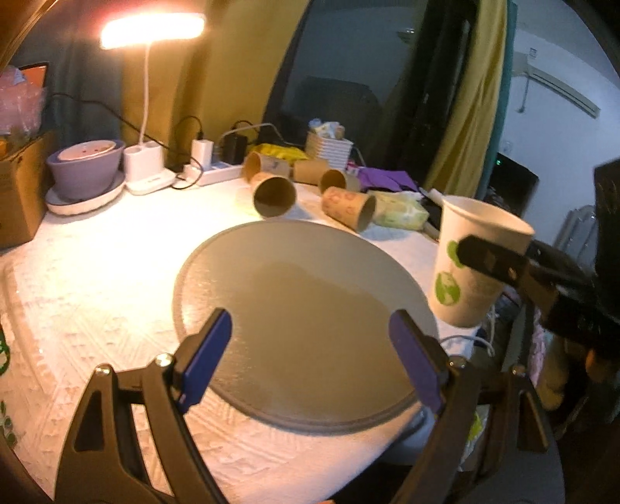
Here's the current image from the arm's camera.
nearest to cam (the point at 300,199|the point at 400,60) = the point at 300,199
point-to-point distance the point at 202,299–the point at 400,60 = 127.1 centimeters
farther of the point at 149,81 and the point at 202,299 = the point at 149,81
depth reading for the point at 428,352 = 7.8 centimeters
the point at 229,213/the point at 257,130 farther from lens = the point at 257,130
